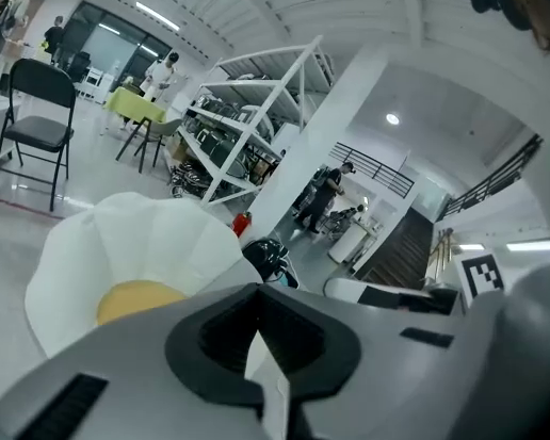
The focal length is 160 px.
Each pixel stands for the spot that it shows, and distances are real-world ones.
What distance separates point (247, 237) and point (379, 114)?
7.456m

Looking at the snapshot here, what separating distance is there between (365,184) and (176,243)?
7504mm

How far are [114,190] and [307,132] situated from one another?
1.859 m

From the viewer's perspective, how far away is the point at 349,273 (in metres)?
2.826

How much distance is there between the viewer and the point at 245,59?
140.6 centimetres

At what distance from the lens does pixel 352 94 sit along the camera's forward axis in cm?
120.1

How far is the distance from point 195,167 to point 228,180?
708mm

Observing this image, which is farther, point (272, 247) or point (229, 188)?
point (229, 188)

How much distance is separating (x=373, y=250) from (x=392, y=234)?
1.425 feet

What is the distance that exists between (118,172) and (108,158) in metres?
0.345

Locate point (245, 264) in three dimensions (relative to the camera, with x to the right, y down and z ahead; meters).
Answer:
(-0.138, 0.218, 0.759)

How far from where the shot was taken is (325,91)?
135.8cm

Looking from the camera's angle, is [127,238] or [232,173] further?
[232,173]

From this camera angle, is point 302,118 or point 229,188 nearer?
point 302,118

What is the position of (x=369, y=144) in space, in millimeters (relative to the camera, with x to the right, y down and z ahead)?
(4433, -3376, 6521)

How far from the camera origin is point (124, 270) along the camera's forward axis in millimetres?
448

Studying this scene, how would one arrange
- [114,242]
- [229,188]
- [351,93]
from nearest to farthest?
[114,242]
[351,93]
[229,188]

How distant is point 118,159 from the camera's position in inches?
52.30

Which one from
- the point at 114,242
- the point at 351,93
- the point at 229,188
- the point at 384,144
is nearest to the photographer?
the point at 114,242

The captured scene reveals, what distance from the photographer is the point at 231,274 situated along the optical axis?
71.4 centimetres

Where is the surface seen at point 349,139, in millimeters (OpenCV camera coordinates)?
(3654, -3812, 6949)

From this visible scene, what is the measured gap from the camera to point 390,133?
19.708 ft

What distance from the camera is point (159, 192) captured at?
1492 millimetres
